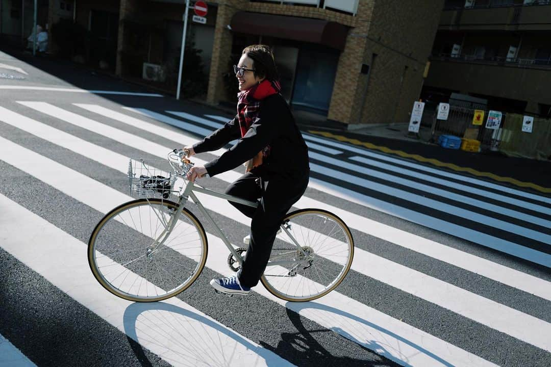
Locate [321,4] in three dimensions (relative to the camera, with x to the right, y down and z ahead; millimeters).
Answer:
(1766, -6915, 16594)

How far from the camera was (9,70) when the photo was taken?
46.5ft

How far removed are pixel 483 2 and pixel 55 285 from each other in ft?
112

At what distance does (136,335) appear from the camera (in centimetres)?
288

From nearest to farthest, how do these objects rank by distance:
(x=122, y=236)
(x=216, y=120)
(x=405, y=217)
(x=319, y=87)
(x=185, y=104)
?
(x=122, y=236) < (x=405, y=217) < (x=216, y=120) < (x=185, y=104) < (x=319, y=87)

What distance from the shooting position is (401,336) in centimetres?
337

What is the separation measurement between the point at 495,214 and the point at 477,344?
4534 millimetres

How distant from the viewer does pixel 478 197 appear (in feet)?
27.8

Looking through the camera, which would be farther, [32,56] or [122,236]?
[32,56]

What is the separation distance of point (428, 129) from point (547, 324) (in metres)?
22.0

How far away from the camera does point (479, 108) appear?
74.3 feet

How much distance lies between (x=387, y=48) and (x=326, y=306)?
694 inches

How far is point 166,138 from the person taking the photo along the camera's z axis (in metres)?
8.75

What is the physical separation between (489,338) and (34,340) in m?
3.37

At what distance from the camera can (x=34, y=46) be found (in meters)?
21.2

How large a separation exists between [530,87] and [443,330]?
89.0ft

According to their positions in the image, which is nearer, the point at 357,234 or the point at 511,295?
the point at 511,295

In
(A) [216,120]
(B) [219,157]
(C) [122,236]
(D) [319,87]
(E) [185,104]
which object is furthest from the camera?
(D) [319,87]

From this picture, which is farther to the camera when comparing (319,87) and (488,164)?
(319,87)

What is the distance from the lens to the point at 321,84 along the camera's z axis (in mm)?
18578

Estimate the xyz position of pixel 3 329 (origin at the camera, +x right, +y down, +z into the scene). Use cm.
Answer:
(-173, 93, 273)

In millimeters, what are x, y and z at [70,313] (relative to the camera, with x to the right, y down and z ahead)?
(-1422, 905, 2979)

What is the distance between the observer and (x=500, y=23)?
91.0ft
